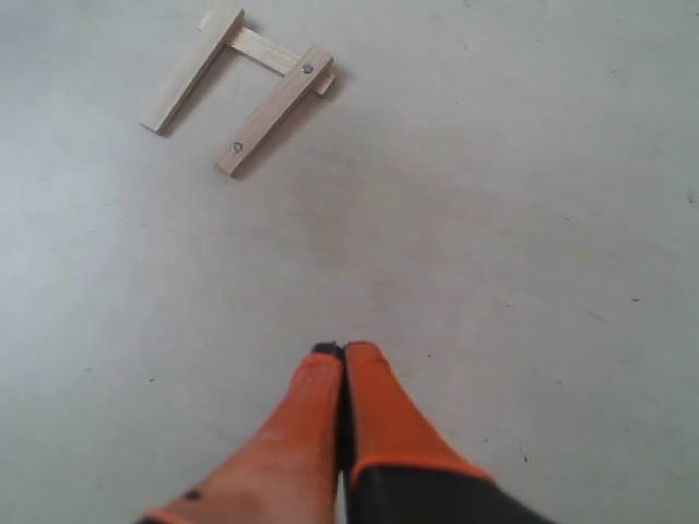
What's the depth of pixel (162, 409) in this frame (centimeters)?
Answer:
About 32.5 cm
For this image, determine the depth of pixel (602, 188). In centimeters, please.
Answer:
About 36.0 cm
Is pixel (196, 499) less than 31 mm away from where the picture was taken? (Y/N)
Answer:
N
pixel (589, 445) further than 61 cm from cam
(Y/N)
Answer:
N
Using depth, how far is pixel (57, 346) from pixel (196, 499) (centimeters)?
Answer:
About 32.4 cm
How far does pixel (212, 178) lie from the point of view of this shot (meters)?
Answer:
About 0.372 m
